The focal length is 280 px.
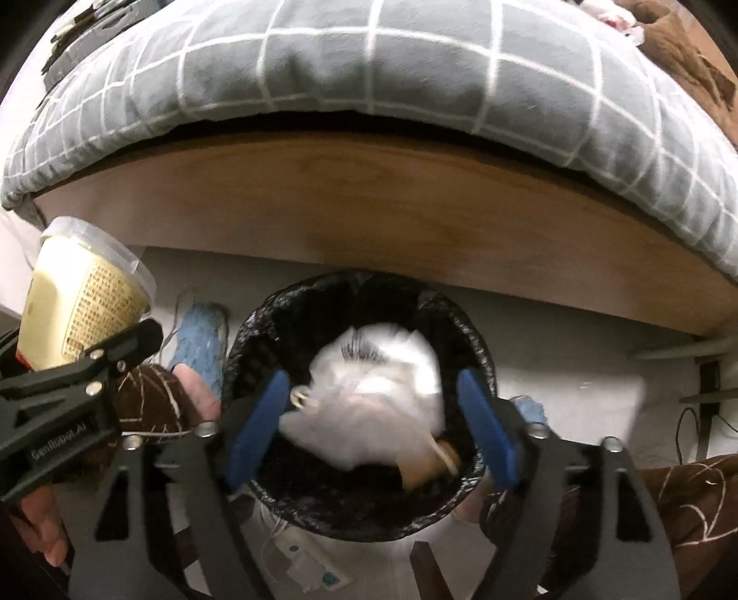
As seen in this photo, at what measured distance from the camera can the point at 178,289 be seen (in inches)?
21.96

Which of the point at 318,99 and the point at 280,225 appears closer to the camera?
the point at 318,99

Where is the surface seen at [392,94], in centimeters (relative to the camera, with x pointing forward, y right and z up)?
(9.4, 0.7, 8.5)

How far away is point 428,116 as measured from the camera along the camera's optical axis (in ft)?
0.343

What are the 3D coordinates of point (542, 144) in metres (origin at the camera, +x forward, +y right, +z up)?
(0.098, 0.075, 0.070)

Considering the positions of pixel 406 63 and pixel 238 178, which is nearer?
pixel 406 63

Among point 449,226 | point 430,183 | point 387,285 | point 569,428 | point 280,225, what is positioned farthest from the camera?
point 569,428

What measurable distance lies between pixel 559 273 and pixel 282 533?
0.602 m

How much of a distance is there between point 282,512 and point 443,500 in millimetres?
157

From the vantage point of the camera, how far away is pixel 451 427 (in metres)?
0.293

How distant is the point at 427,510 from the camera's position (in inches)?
8.55

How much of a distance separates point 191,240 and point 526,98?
1.142 ft

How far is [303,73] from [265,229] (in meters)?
0.173

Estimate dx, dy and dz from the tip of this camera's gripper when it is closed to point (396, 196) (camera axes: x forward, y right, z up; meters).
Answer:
(0.051, 0.013, 0.106)

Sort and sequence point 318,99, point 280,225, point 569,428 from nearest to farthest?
1. point 318,99
2. point 280,225
3. point 569,428

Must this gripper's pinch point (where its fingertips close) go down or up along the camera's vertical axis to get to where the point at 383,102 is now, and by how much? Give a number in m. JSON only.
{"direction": "up", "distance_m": 0.121}

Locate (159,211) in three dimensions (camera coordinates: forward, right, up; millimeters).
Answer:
(226, -229, 95)

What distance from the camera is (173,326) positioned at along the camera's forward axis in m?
0.527

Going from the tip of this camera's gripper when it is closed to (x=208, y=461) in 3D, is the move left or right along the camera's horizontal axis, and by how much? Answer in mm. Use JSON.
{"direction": "left", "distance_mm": 44}

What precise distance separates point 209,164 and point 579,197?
0.252 m

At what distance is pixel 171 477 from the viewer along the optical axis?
47 mm

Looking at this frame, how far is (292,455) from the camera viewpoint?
29.7 cm

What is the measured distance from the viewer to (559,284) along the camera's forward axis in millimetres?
245

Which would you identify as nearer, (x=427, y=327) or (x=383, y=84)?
(x=383, y=84)

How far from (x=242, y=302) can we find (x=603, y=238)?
596 millimetres

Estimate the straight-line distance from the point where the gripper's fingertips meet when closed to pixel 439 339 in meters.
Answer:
0.183

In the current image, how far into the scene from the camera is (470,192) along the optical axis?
0.162 meters
